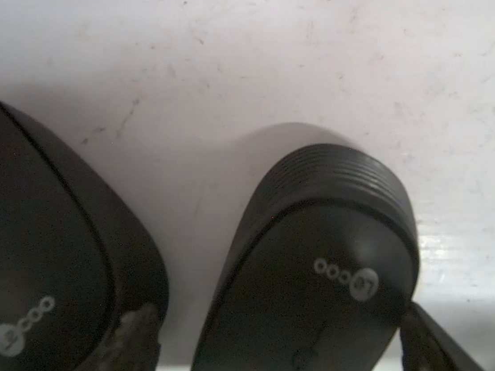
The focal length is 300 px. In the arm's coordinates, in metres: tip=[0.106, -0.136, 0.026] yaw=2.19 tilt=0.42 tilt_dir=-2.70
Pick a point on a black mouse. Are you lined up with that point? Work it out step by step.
Black mouse: at (317, 282)
Going straight down, the gripper lands at: (275, 317)
Gap right in the image ≈ 0.012 m
Gap up in the image ≈ 0.015 m
Image right, in the arm's axes = (cos(yaw), sin(yaw)) = (cos(2.19), sin(2.19)) = (-0.580, 0.814)
Image up, in the arm's axes = (-sin(yaw), cos(yaw)) = (-0.814, -0.580)
Move = gap right × image right + gap up × image up = 0.012 × (-0.580, 0.814) + 0.015 × (-0.814, -0.580) = (-0.019, 0.001) m
Goal = tip + move = (0.106, -0.136) + (-0.019, 0.001) = (0.087, -0.135) m
Length of the move = √((-0.019)² + 0.001²) = 0.019 m
Lined up (within 0.02 m)? 0.019 < 0.02, so yes
